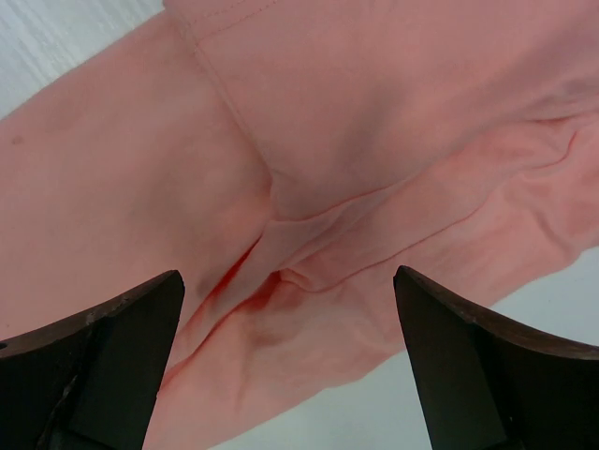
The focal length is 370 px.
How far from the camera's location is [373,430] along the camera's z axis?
0.238m

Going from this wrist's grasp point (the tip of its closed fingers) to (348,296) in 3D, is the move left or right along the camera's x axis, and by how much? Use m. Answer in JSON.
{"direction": "right", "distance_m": 0.029}

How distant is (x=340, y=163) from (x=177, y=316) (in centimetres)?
9.2

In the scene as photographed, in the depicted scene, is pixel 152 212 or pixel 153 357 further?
pixel 152 212

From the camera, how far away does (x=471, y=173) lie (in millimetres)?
161

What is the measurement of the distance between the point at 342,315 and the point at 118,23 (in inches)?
6.63

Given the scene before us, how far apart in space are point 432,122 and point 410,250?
6.0cm

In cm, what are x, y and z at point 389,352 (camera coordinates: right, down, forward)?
(5.0, 7.0, 20.9)

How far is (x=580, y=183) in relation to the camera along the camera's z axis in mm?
174

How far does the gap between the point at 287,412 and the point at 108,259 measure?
13.9 cm

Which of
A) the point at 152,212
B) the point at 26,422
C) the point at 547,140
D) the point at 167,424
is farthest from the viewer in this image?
the point at 167,424

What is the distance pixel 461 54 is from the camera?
0.140 m

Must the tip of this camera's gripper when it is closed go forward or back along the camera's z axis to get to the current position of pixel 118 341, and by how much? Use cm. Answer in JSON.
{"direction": "back", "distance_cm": 5.2}

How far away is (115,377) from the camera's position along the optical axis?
0.312ft

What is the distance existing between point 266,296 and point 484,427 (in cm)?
12.8

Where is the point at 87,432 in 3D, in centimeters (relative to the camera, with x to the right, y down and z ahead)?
(-4.9, 4.7, 8.3)

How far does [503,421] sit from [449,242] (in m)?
0.112

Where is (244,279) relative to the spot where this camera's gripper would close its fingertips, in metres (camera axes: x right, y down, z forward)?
(-0.022, 0.006, 0.030)

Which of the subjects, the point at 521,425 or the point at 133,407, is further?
the point at 133,407

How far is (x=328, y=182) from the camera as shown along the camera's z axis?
165mm

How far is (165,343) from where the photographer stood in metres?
0.129

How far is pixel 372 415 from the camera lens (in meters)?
0.233

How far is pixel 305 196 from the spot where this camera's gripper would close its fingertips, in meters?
0.037

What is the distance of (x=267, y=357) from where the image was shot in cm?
20.6

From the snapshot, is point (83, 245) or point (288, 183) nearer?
point (288, 183)

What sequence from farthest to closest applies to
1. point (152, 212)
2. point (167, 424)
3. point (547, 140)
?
1. point (167, 424)
2. point (152, 212)
3. point (547, 140)

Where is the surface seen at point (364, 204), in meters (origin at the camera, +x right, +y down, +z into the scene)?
(0.028, -0.010, 0.166)
